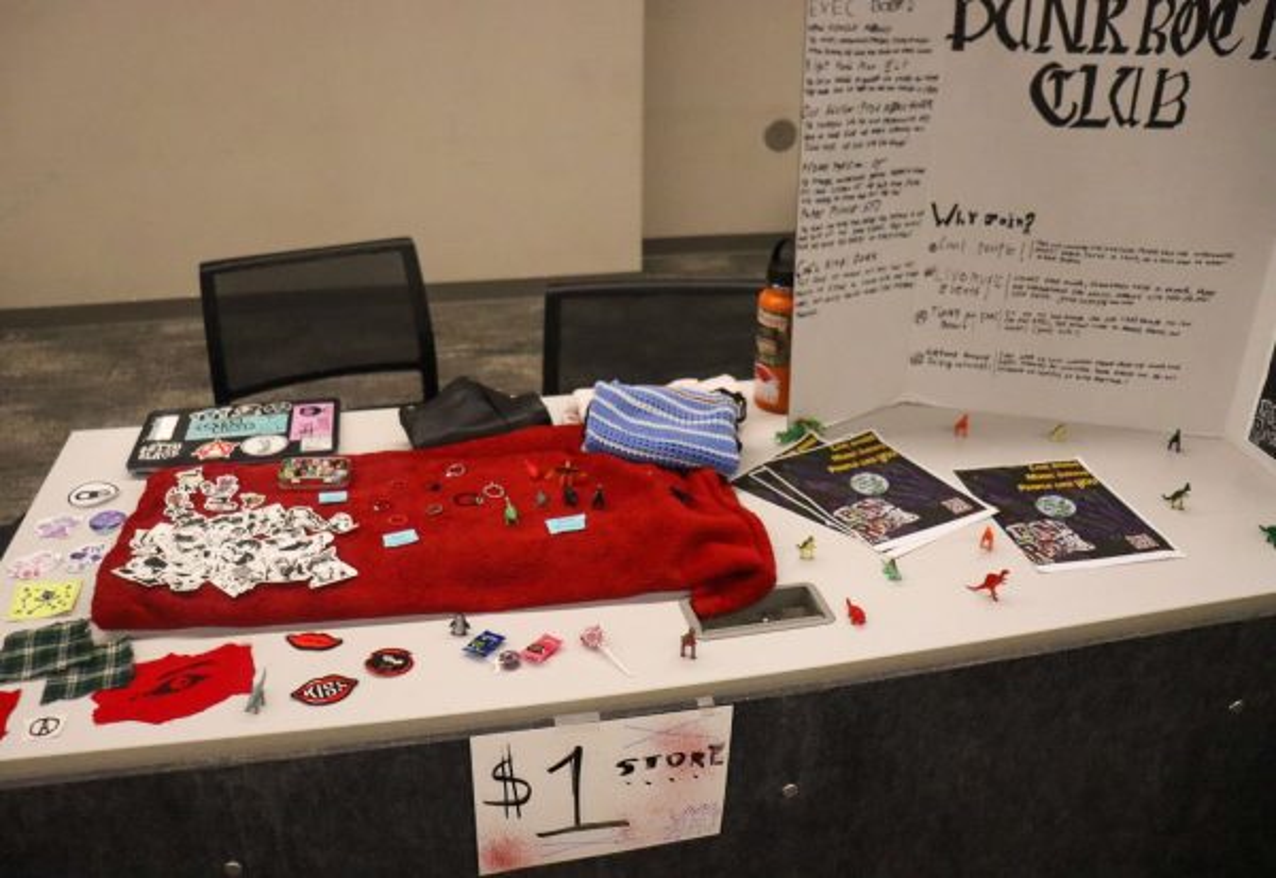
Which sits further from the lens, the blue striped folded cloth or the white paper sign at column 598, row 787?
the blue striped folded cloth
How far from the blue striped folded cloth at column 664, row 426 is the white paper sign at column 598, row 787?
~0.52 m
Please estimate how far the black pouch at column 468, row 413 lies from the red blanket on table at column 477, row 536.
~0.31 m
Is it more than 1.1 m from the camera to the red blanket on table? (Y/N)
Y
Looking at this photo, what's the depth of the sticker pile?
~1.92 m
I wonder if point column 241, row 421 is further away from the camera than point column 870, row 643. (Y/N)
Y
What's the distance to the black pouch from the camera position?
~2.18 m
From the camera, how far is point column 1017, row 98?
~2.08 m
